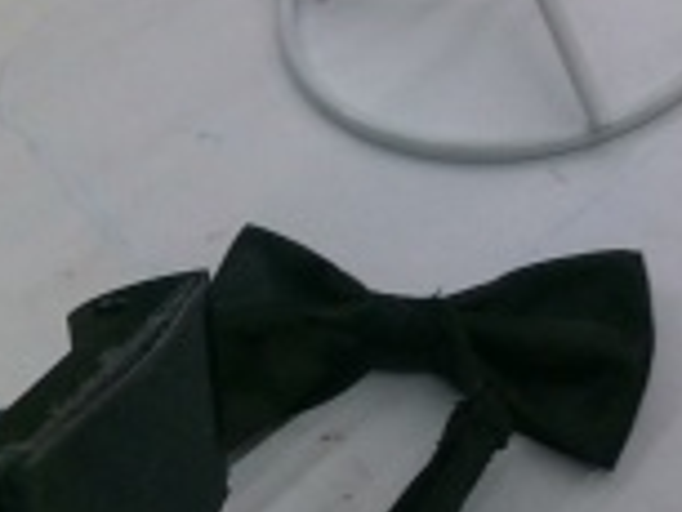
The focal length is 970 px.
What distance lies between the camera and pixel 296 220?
250 mm

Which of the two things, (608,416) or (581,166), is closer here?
(608,416)

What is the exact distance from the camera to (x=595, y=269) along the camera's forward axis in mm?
206

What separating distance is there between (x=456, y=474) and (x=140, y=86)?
160 millimetres

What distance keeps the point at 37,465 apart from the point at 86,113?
0.768 ft

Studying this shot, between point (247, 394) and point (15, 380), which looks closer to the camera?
point (247, 394)

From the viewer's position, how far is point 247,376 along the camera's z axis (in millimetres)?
212

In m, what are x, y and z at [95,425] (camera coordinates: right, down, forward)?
(-0.018, 0.013, 0.077)

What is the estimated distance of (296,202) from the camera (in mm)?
254

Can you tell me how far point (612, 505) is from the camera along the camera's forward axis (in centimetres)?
18.7

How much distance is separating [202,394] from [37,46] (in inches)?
9.58

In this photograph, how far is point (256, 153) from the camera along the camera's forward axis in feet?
0.88

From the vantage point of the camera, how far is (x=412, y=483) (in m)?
0.19

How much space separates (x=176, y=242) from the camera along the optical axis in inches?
10.06

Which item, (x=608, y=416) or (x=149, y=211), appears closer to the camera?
(x=608, y=416)

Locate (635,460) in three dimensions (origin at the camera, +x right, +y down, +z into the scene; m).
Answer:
(0.060, 0.042, 0.191)

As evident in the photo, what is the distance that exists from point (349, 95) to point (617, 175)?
7.9 centimetres
